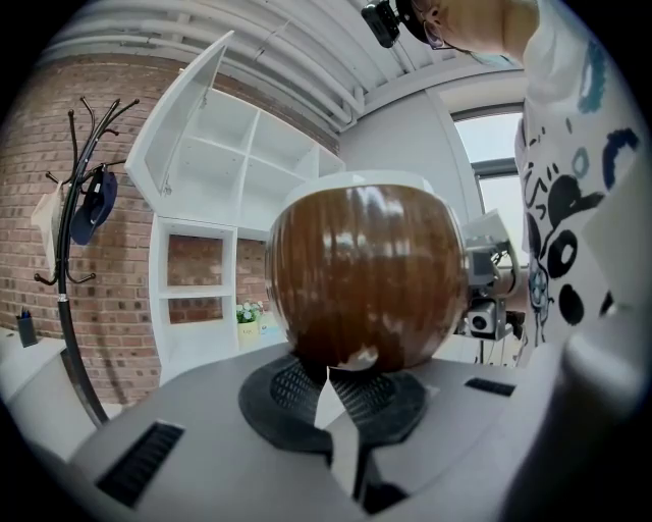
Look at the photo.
Tell me the distance from the viewpoint to point <325, 347>. Answer in inches. A rough figure will do. 3
Which one's nearer, point <226, 239> or point <308, 134>? point <226, 239>
Which one is less deep in the scene, point <354, 126> or point <239, 126>? point <239, 126>
How much distance separates the camera from point <217, 272>, in inches? A rough figure will do. 29
Could you estimate how far point <242, 328> is from the camera, in inches? A rough figure will do. 26
